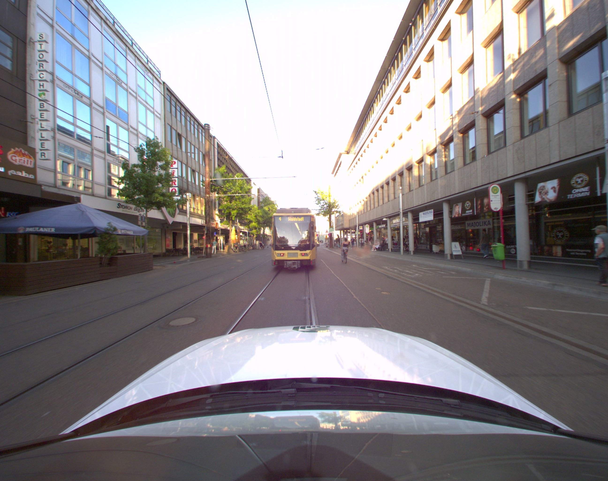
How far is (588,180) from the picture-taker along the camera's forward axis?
293 inches

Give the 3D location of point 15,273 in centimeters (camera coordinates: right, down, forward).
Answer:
(-929, 107, 723)

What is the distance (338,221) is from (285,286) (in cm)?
4942

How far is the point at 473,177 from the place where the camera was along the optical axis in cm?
1201

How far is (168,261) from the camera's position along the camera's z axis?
1782cm

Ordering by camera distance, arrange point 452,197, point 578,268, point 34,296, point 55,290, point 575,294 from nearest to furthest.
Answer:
point 575,294 → point 34,296 → point 55,290 → point 578,268 → point 452,197

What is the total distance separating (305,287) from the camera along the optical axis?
7.57m

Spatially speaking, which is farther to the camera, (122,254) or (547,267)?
(122,254)

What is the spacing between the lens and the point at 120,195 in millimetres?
14260

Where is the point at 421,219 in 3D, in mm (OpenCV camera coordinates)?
(9080, -1564, 18272)

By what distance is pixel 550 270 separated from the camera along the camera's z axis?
8.81m

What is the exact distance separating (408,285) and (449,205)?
524 inches

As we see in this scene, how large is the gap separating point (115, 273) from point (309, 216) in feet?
30.4

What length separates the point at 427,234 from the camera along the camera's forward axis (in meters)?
23.8

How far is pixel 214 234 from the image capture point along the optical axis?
34.7 metres

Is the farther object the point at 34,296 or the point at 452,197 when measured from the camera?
the point at 452,197

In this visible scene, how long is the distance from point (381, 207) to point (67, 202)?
25.6 meters

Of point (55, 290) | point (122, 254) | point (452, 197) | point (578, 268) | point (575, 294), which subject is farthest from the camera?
point (452, 197)

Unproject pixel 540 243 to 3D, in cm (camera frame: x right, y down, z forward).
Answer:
(1377, 27, 1350)

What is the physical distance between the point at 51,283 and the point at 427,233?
91.8 feet

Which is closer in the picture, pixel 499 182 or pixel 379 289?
pixel 379 289

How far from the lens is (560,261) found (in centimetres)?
1119

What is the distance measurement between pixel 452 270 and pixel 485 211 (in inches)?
163
